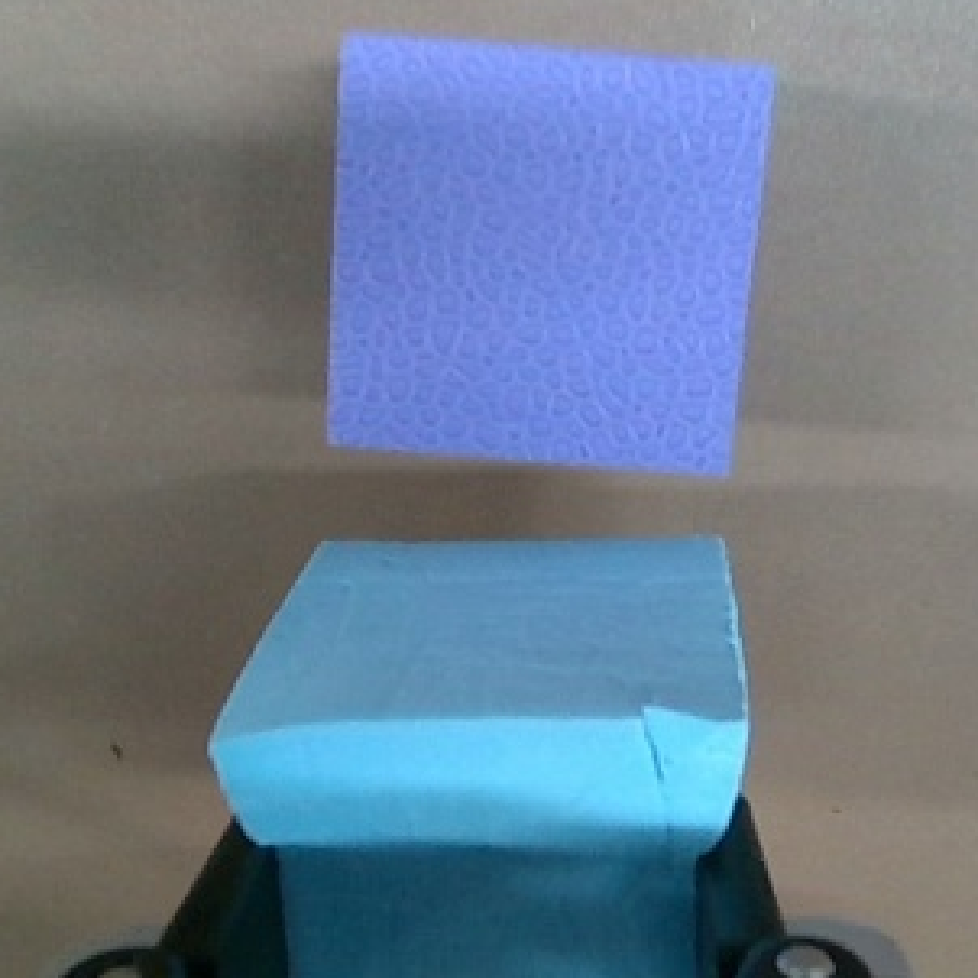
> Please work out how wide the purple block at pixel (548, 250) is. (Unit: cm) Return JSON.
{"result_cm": 5.8}
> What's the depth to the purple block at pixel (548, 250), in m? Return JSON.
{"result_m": 0.172}
